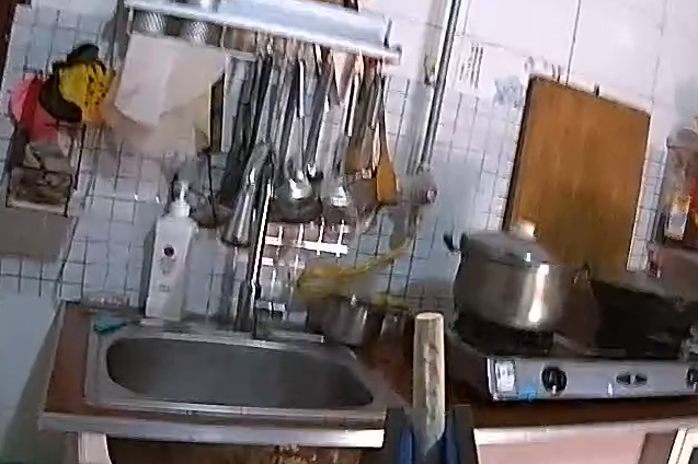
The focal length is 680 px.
Q1. Give the depth of the gas stove at column 603, row 373 relative to the camera. [metres]
A1. 1.29 m

Q2. How wide is the lidded pot at column 517, row 278 from the gripper's point of view? [metres]
A2. 0.23 m

Q3. Which of the steel sink at column 236, row 377 and the lidded pot at column 517, row 278 is at the greater distance from the camera?
A3. the lidded pot

